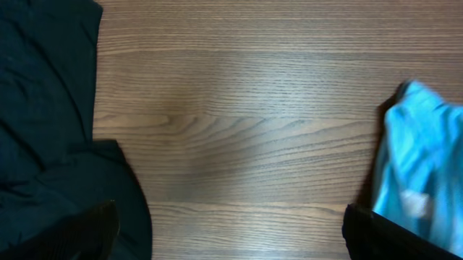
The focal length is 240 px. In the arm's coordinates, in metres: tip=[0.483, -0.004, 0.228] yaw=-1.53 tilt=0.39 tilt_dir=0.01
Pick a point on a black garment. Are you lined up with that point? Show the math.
Black garment: at (66, 172)
Where the gripper would land: (230, 144)
Offset right in the image ≈ -0.222 m
Offset up in the image ≈ -0.039 m
Image right, in the arm's axes = (cos(yaw), sin(yaw)) = (cos(-1.53), sin(-1.53)) = (0.041, -0.999)
Image up, in the arm's axes = (-sin(yaw), cos(yaw)) = (0.999, 0.041)
Move = offset right * image right + offset up * image up = -0.222 * (0.041, -0.999) + (-0.039) * (0.999, 0.041) = (-0.048, 0.220) m
Goal = tip + move = (0.483, -0.004) + (-0.048, 0.220) = (0.435, 0.216) m
Distance to move = sqrt((-0.048)^2 + 0.220^2) = 0.225 m
Lined up (within 0.02 m)? 0.225 >= 0.02, so no
